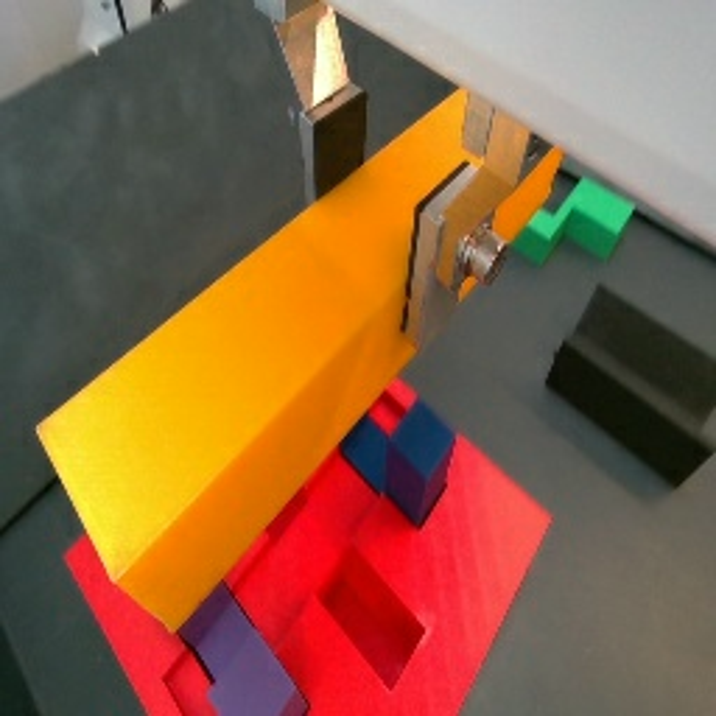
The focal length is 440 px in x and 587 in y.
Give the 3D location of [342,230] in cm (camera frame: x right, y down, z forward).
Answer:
(-0.2, -3.4, 15.3)

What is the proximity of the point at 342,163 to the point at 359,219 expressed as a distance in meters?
0.02

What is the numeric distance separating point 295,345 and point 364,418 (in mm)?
212

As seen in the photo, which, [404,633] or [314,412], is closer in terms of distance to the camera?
[314,412]

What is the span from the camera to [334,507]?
0.31m

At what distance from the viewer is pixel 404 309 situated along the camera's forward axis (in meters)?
0.15

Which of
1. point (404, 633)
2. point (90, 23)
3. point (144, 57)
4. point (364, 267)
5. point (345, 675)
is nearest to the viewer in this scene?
point (364, 267)

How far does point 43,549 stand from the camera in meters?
0.34

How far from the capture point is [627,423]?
358 millimetres

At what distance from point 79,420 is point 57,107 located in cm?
35.0

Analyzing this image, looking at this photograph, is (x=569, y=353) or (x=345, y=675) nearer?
(x=345, y=675)

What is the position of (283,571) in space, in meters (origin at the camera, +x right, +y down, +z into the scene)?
(-0.043, 0.104, 0.288)

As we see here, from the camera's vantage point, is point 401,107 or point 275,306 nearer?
point 275,306

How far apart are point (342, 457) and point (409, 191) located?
19.2 centimetres

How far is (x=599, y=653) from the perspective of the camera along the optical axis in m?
0.30

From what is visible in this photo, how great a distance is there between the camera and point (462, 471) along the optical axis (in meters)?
0.31

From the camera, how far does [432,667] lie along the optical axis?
253 millimetres

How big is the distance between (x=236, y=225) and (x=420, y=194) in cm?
32.1

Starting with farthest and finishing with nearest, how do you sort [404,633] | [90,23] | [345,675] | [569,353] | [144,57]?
[90,23] > [144,57] > [569,353] > [404,633] > [345,675]

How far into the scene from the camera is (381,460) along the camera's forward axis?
1.055ft

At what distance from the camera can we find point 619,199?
476mm

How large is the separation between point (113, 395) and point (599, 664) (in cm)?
33.3

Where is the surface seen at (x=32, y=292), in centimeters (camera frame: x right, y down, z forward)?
(-25.8, -4.2, 35.3)
